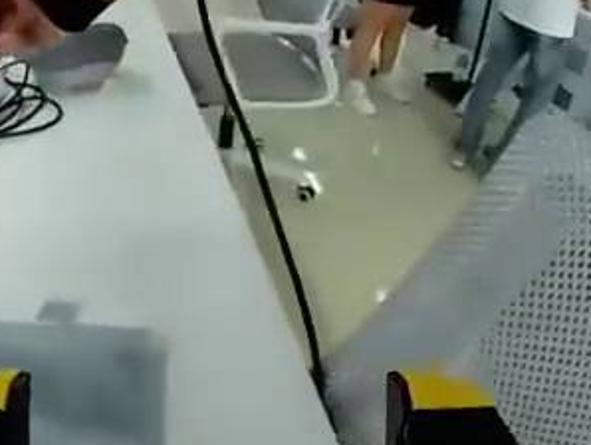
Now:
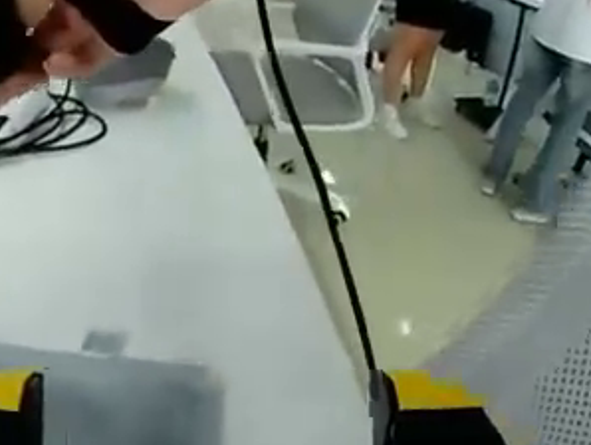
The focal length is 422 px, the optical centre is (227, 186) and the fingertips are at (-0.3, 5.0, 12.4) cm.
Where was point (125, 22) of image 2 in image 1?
[68, 2]
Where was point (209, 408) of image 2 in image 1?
[154, 368]
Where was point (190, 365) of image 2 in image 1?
[137, 329]
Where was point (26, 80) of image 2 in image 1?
out of view
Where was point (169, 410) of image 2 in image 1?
[117, 371]
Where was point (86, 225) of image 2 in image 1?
[42, 205]
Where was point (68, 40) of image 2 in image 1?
[15, 21]
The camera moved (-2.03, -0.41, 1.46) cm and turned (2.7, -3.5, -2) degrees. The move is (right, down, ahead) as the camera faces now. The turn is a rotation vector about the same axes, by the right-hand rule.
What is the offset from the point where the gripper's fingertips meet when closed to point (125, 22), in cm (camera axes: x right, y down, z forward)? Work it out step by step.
Same point in image 1: (68, 2)
Lens distortion: too large to triangulate
Depth ≈ 17.6 cm
Right of the camera ≈ -4.6 cm
Down from the camera ≈ -7.4 cm
Offset = (right, down, depth) - fingertips = (-4.6, -7.4, 17.6) - (-0.3, 5.0, 12.4) = (-4.3, -12.4, 5.2) cm
If I closed now, would that point be between the fingertips? no
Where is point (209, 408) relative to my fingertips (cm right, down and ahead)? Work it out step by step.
Same point in image 1: (154, 368)
Lens distortion: too large to triangulate
Depth ≈ 18.6 cm
Right of the camera ≈ -0.9 cm
Down from the camera ≈ 10.8 cm
Offset = (right, down, depth) - fingertips = (-0.9, 10.8, 18.6) - (-0.3, 5.0, 12.4) = (-0.6, 5.8, 6.2) cm
If I closed now, would that point be between the fingertips? no
